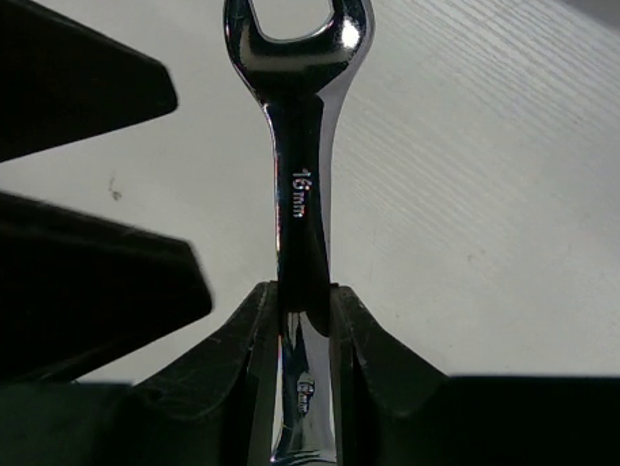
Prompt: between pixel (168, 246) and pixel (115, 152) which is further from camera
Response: Pixel (115, 152).

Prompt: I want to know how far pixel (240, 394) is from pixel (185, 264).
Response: 2.0cm.

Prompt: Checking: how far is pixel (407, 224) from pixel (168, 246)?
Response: 23.8cm.

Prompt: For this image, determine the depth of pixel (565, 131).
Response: 27.1cm.

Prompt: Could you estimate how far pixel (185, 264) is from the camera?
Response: 7.8cm.

